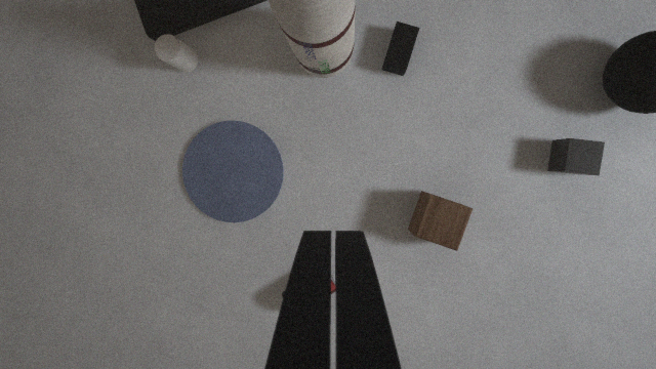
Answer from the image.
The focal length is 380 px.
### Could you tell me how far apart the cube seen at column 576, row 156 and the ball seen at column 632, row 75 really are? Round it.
about 7 cm

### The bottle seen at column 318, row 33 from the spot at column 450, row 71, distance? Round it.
about 17 cm

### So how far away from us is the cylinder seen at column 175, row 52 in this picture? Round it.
about 33 cm

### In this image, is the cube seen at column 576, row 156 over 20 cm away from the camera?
yes

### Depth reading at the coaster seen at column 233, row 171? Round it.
about 37 cm

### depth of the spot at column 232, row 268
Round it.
about 38 cm

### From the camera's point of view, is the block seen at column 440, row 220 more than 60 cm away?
no

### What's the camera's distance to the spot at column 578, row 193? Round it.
about 36 cm

